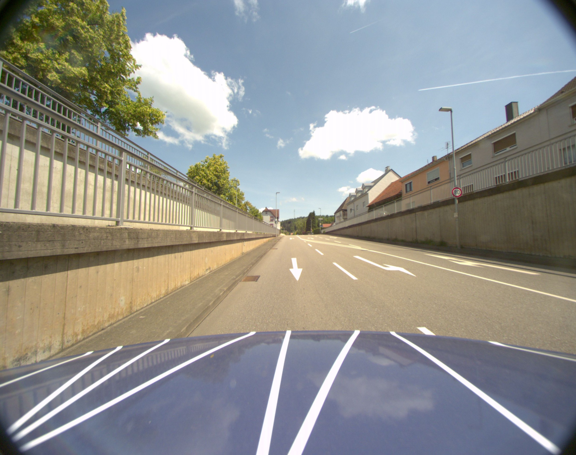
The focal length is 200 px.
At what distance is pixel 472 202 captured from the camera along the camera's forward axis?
10.9 m

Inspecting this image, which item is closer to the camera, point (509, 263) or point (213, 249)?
point (213, 249)

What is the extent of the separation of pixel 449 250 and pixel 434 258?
2.62 metres

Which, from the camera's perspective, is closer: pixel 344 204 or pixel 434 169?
pixel 434 169

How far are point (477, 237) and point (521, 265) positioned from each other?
132 inches

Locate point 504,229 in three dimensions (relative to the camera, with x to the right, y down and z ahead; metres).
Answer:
(9.96, 0.00, 9.37)

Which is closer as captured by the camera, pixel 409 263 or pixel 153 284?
pixel 153 284

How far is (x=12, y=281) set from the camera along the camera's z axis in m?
1.94

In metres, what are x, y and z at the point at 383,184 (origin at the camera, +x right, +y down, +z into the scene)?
(19.66, -9.29, 41.94)

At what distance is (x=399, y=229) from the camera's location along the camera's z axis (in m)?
18.4

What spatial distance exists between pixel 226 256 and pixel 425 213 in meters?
14.3

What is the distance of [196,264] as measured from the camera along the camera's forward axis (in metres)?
5.75

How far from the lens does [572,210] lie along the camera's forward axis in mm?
7102

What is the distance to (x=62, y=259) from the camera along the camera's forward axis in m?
2.29

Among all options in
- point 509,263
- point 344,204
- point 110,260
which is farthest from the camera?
point 344,204

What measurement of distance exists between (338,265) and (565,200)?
328 inches

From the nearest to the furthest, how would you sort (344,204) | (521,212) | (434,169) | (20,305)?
(20,305) < (521,212) < (434,169) < (344,204)

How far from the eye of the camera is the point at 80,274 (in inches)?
102

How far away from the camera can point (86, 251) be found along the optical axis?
2.57 m

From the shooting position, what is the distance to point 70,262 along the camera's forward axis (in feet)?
7.79

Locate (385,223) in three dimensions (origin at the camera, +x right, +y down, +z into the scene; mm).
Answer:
(9991, -663, 21020)

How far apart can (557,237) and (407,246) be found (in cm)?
786

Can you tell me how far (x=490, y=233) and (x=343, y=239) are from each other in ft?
56.1
